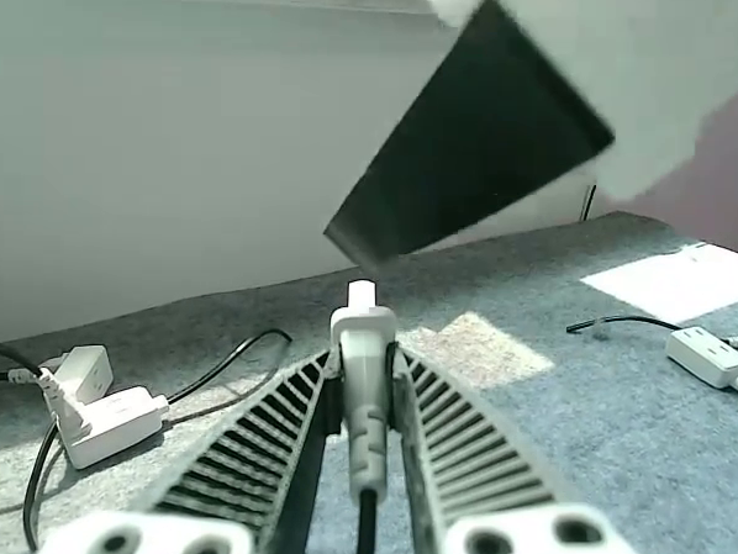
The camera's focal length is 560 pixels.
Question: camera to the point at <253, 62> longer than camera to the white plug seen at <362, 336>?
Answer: Yes

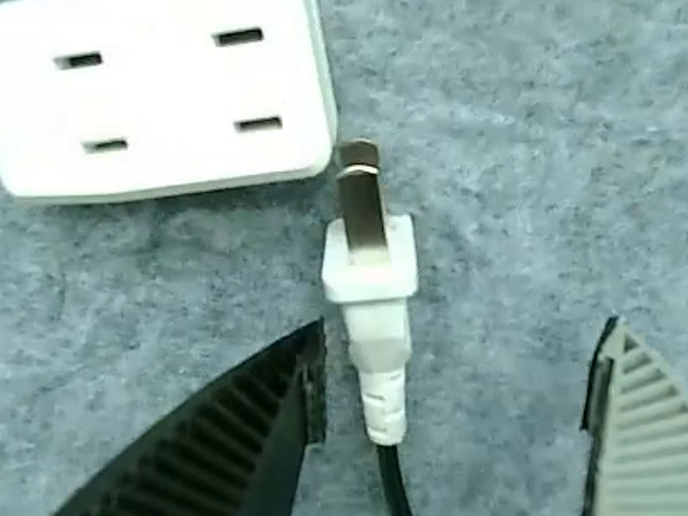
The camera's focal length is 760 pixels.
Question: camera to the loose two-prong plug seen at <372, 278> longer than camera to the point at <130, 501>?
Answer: Yes

